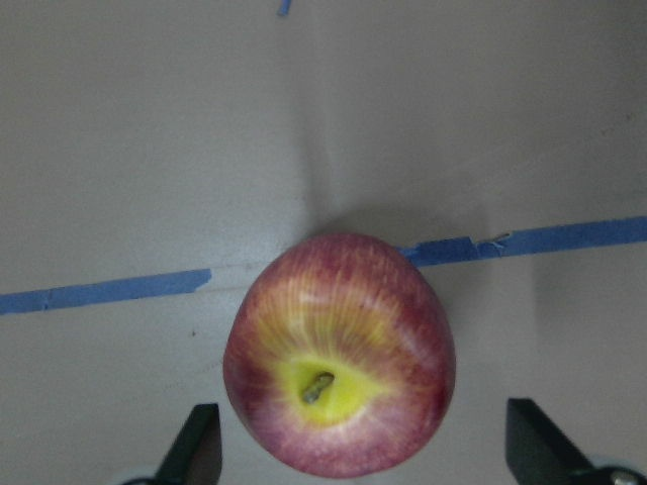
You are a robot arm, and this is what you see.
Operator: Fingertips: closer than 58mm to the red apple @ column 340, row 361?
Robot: Yes.
